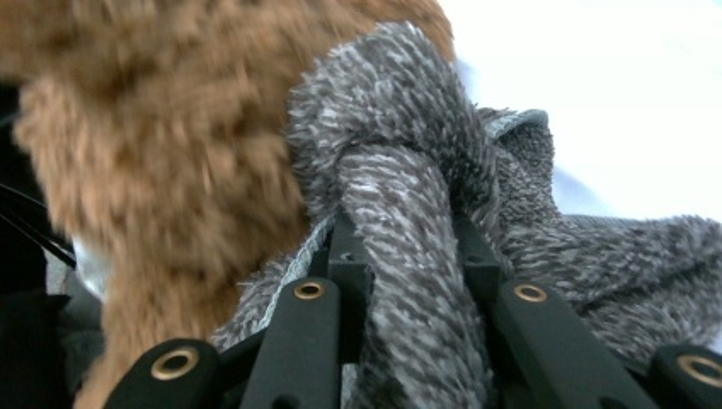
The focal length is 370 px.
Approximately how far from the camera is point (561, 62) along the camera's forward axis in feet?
0.657

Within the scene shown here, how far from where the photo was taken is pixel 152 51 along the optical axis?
111 millimetres

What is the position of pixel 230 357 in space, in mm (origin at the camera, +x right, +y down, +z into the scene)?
(-22, 26, 64)

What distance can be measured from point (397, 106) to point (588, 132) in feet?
0.424

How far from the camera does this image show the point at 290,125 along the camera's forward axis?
0.099 m

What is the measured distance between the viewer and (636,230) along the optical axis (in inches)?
3.87

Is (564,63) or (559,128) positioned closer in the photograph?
(559,128)

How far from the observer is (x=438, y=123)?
90 mm

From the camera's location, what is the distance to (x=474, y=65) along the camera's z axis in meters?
0.222

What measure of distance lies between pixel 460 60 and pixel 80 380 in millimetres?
328

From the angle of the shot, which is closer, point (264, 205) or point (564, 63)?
point (264, 205)

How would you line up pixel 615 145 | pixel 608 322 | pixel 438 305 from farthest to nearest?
pixel 615 145, pixel 608 322, pixel 438 305

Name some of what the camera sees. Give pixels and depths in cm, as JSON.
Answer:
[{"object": "bear", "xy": [160, 145], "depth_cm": 9.3}, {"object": "grey cloth", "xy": [392, 109], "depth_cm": 8.7}]

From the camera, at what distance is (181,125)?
9.3 centimetres

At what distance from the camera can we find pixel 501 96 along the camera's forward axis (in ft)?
0.660

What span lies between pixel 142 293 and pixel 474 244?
86 millimetres

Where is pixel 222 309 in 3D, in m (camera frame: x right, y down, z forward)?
(-0.038, 0.028, 0.100)

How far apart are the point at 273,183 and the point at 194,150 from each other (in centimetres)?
2.1
